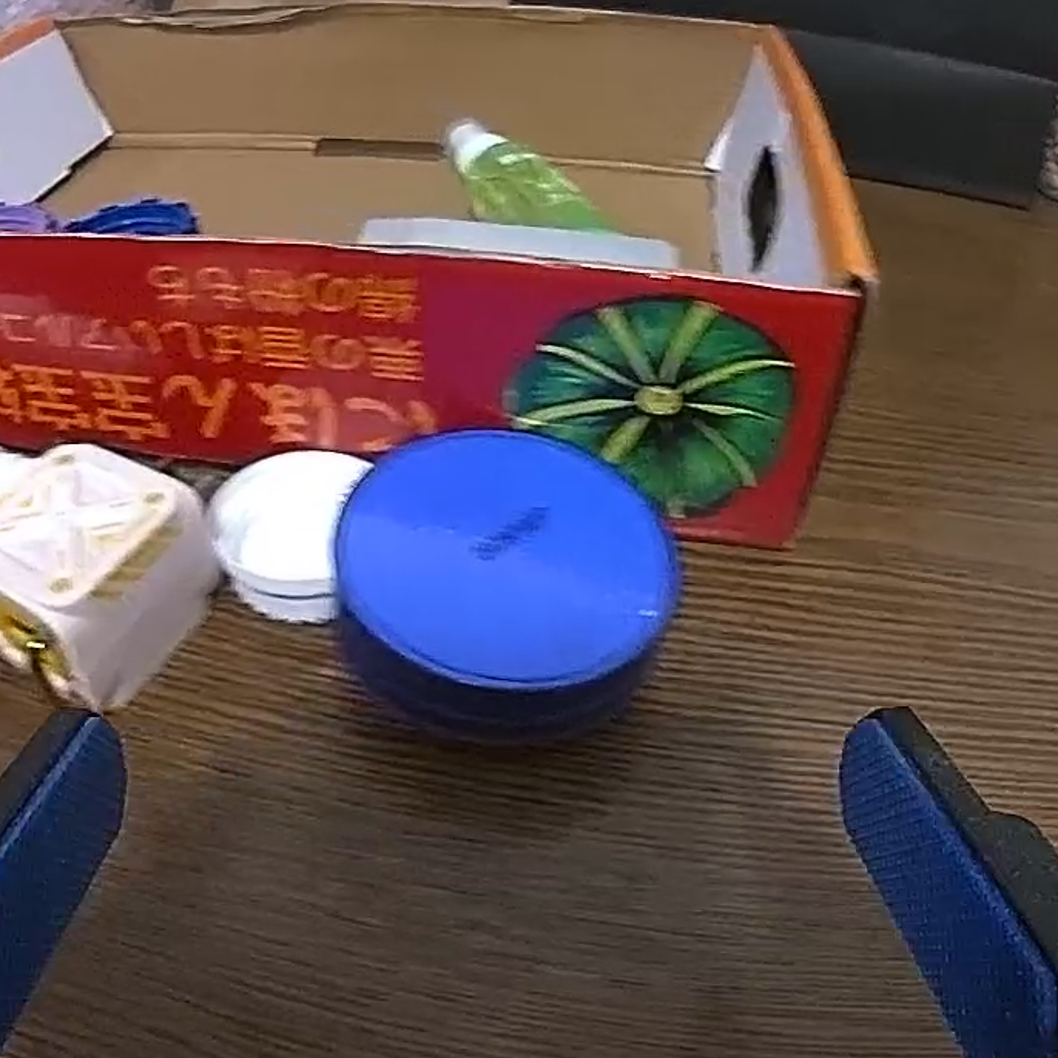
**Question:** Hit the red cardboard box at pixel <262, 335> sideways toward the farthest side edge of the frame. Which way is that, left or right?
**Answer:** Right

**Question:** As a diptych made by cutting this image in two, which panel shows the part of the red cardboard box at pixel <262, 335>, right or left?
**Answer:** Left

